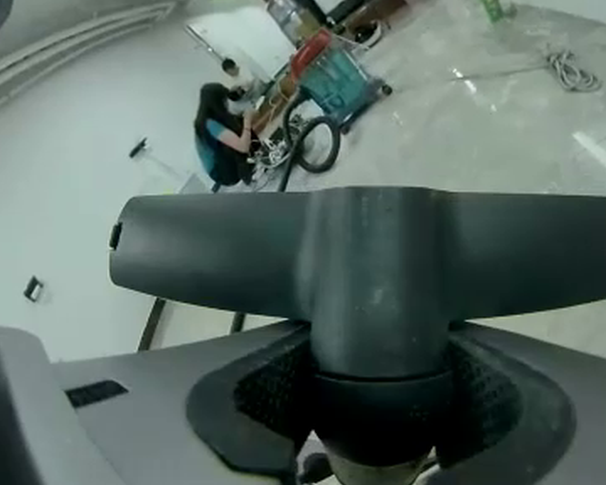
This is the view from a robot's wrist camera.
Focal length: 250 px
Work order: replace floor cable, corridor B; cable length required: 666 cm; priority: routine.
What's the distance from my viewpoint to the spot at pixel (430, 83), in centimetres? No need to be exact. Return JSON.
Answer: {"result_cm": 76}
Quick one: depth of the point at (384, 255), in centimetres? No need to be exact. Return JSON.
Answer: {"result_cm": 8}
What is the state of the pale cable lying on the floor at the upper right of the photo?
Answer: The cable is gathered into a loose coil.
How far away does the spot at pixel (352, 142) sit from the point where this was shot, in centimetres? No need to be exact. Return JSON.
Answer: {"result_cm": 100}
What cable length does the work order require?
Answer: 666 cm
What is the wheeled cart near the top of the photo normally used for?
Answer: Carrying and moving items
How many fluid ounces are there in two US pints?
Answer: 32 US fluid ounces
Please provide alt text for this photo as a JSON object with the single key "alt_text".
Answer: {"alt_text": "Wide-angle view past a large dark grey T-shaped part in the foreground, with two people low to the floor near a cart in a pale room."}
